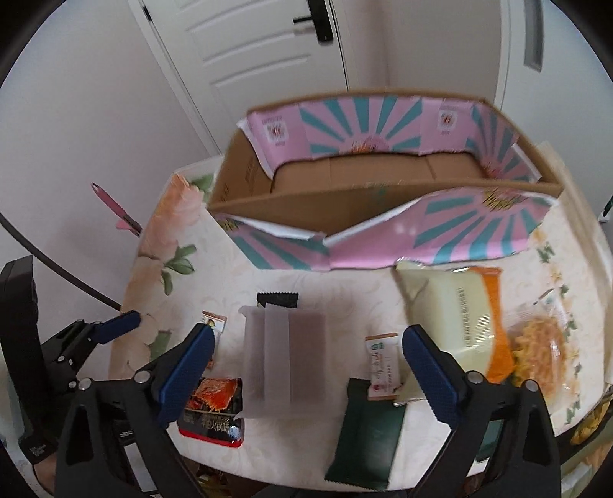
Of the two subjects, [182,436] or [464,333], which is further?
[182,436]

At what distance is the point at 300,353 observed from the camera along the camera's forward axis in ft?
0.53

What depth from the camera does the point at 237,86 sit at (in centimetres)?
84.3

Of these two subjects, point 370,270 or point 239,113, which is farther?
point 239,113

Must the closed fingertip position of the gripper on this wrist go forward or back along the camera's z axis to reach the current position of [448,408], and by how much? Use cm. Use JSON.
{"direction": "back", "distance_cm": 7.1}

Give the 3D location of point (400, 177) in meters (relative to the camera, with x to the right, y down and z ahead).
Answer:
(0.116, -0.105, 0.264)

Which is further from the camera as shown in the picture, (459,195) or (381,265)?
(381,265)

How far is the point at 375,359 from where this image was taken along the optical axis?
6.99 inches

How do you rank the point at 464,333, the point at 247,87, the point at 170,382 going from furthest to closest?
the point at 247,87
the point at 464,333
the point at 170,382

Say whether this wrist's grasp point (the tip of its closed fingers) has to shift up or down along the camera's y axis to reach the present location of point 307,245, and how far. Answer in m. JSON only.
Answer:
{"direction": "up", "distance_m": 0.050}

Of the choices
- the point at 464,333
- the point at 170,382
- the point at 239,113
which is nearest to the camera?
the point at 170,382

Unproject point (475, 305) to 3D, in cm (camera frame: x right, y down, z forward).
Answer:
(11.5, 3.0, 12.9)

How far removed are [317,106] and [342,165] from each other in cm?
8.7

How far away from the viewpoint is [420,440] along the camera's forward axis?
0.13m

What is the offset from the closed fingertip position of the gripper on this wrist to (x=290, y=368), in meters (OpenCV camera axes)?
(-0.013, 0.039, 0.025)

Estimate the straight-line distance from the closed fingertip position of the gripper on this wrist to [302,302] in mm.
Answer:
90

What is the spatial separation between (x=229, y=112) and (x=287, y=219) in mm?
1139

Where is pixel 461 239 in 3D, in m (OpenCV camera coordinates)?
(0.139, -0.019, 0.179)

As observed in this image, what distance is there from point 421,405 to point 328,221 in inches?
6.53

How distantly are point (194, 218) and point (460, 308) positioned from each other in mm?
346

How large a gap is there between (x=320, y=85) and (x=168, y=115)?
0.72 metres

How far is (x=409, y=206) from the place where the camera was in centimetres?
13.3

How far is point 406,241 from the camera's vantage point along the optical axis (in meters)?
0.18

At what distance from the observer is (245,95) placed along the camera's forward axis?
2.922 ft

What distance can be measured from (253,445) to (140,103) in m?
1.14

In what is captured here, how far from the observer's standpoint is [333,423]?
158 mm

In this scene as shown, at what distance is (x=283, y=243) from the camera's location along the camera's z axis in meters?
0.20
